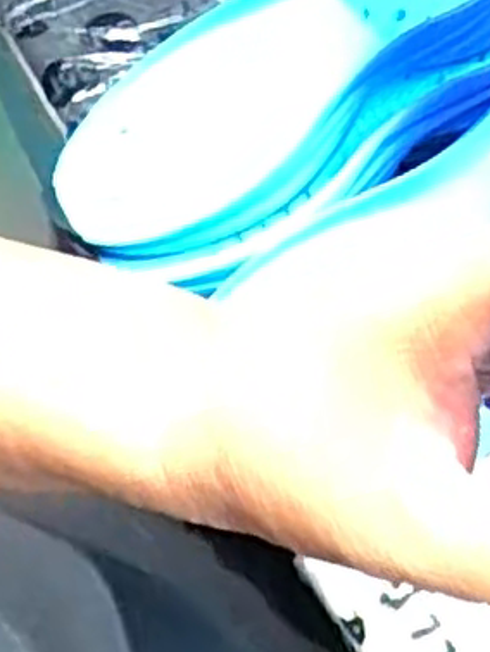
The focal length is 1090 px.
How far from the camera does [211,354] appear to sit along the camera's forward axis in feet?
0.872

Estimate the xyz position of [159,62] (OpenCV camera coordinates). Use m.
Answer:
(-0.041, -0.126, 0.509)

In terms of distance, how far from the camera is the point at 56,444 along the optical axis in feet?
0.869

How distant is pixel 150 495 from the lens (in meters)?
0.262

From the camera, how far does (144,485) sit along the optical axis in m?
0.260

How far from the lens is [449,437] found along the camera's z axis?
229mm

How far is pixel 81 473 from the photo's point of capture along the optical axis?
26.8cm

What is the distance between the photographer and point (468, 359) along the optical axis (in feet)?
0.723

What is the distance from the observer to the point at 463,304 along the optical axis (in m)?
0.216

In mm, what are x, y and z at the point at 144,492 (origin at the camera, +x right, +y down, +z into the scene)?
(-24, 38, 263)

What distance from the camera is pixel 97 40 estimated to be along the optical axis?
593 mm

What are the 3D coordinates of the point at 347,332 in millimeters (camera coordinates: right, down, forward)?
(21, 1, 228)

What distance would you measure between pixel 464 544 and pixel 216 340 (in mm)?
82
